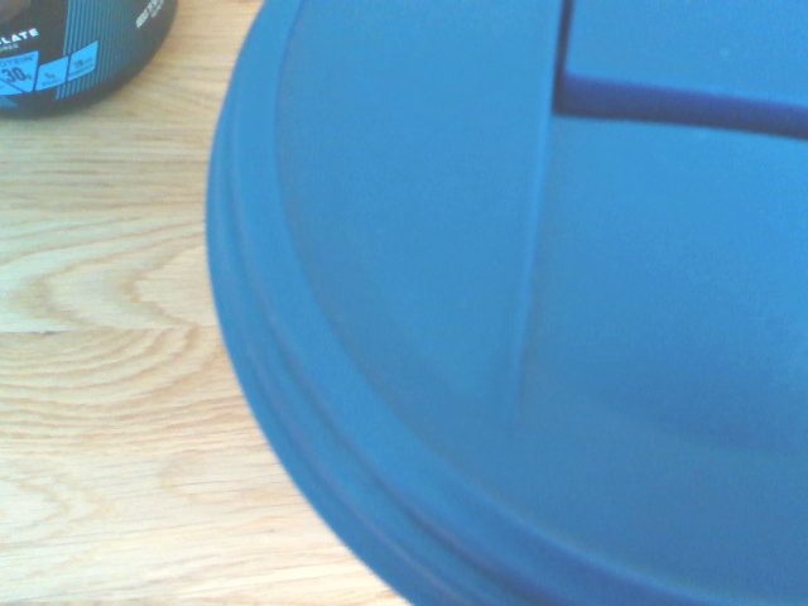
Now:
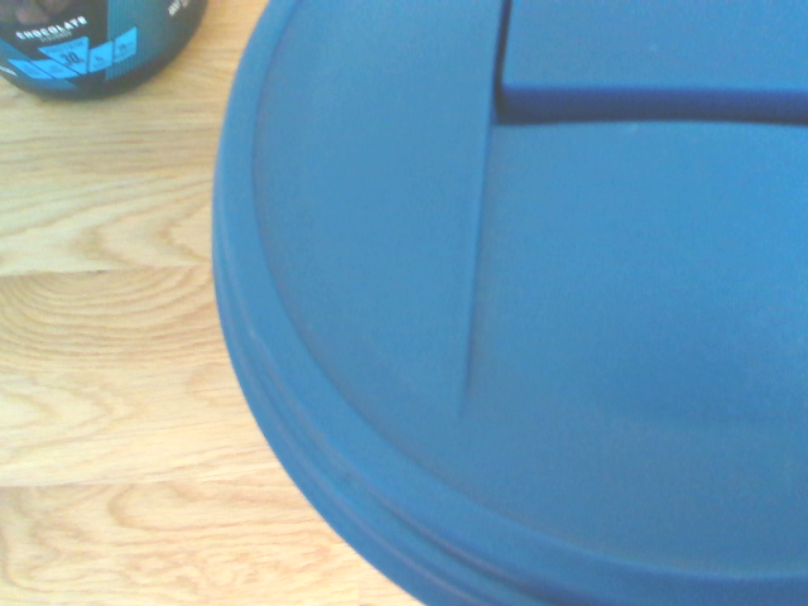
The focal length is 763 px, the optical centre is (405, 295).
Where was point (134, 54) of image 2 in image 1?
[92, 72]
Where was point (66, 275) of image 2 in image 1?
[6, 337]
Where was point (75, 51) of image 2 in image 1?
[21, 66]
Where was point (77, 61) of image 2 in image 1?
[22, 77]
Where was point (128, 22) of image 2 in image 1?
[88, 34]
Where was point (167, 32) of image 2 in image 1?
[131, 45]
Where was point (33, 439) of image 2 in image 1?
out of view
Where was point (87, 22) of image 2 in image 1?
[39, 34]
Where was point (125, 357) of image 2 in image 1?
[83, 442]
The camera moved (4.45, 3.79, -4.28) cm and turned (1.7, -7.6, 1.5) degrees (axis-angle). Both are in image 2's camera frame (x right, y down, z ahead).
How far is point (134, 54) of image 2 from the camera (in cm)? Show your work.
In image 1: (92, 72)
Lens distortion: small
With the camera's turn undone = (92, 72) rotated by (-1.7, 7.6, -1.5) degrees = (202, 112)
Disparity in x = 202 - 134 = 68 px
Pixels from centre = 202 - 405 = -203 px
Depth = (focal length · move right - pixels from centre · move ahead) / disparity = (763 · 4.45 - (-203) · (-4.28)) / 68 = (3395.35 - 868.84) / 68 = 2526.51 / 68 = 37.2 cm
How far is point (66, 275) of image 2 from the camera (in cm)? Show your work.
In image 1: (6, 337)
Lens distortion: small
With the camera's turn undone = (6, 337) rotated by (-1.7, 7.6, -1.5) degrees = (128, 365)
Disparity in y = 365 - 275 = 90 px
Pixels from centre = 365 - 295 = 70 px
Depth = (focal length · move down - pixels from centre · move ahead) / disparity = (763 · 3.79 - 70 · (-4.28)) / 90 = (2891.77 - (-299.6)) / 90 = 3191.37 / 90 = 35.5 cm
